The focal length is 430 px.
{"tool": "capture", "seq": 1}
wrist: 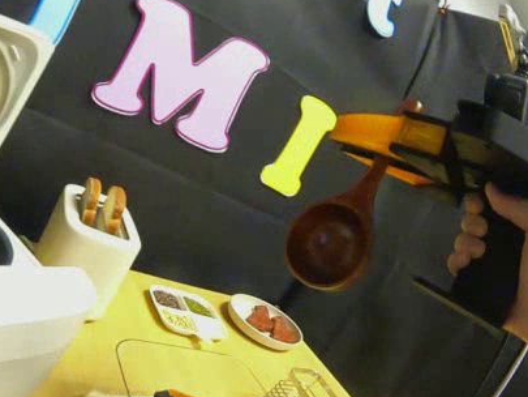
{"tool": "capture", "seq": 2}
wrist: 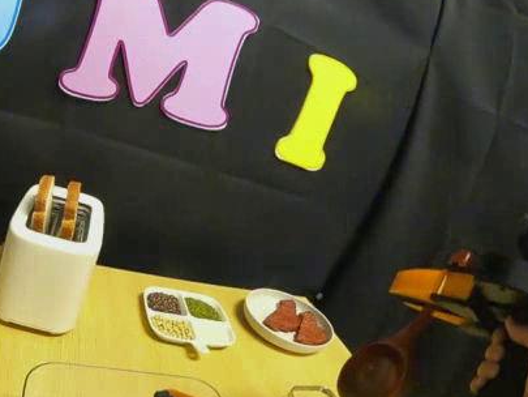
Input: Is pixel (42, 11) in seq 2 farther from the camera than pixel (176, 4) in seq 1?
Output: Nope.
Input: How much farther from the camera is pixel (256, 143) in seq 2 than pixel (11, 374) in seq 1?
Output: 0.644 meters.
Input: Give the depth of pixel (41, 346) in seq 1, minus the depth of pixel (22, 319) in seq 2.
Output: -0.185 meters.
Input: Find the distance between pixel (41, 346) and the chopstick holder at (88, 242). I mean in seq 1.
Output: 0.273 meters.
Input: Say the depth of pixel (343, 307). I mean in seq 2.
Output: 1.033 meters.
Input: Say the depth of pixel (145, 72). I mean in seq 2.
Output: 0.738 meters.
